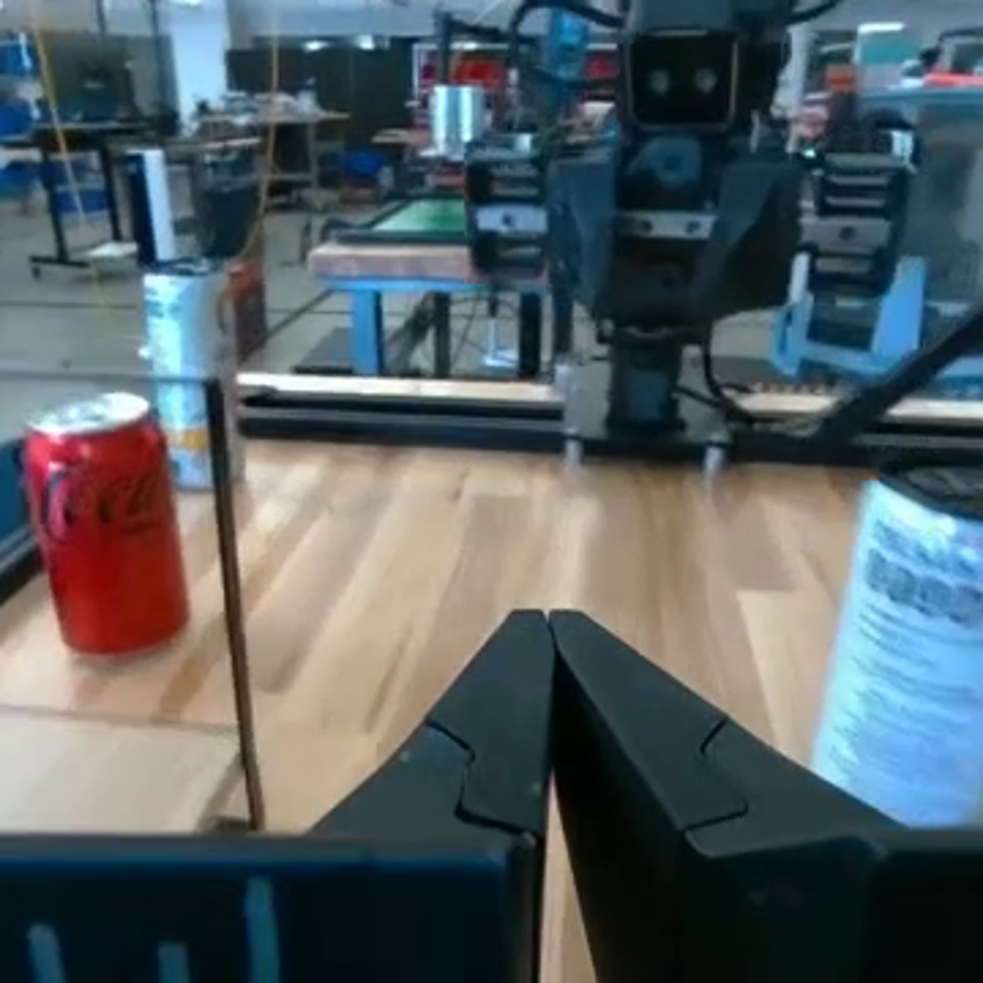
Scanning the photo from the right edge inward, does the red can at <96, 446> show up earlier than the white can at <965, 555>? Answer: no
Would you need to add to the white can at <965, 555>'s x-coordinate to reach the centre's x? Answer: no
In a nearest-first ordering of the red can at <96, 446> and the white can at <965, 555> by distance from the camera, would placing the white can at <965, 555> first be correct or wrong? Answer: correct
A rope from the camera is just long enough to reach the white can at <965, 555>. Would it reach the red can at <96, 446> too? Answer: no
